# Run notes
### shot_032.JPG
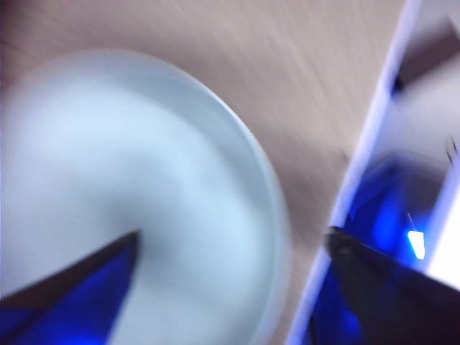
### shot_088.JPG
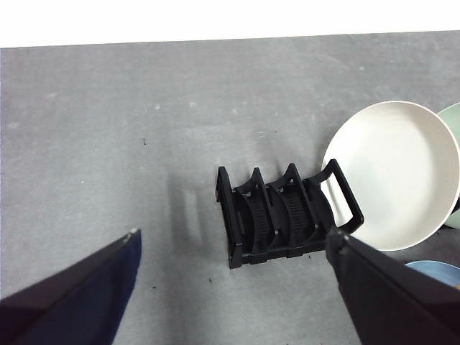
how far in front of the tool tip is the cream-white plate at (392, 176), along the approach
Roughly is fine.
Approx. 31 centimetres.
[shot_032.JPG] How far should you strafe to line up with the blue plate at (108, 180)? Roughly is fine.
8 centimetres to the left, approximately.
